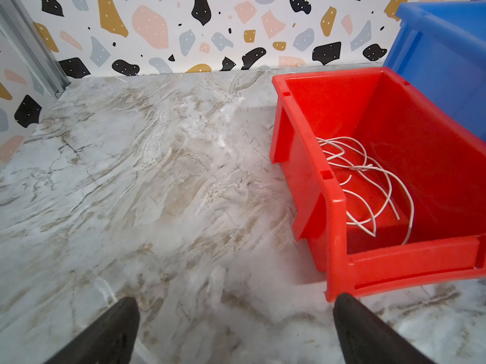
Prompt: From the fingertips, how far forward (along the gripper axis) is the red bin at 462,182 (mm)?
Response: About 67 mm.

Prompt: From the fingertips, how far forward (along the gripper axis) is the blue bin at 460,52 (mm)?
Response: About 124 mm.

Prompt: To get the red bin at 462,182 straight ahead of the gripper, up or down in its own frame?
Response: Up.

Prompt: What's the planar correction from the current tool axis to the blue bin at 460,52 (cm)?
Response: 17.5 cm right; 10.6 cm up.

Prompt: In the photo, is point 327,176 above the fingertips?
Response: Yes.

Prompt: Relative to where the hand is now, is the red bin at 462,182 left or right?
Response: Right.

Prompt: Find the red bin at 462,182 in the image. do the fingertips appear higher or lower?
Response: Lower.

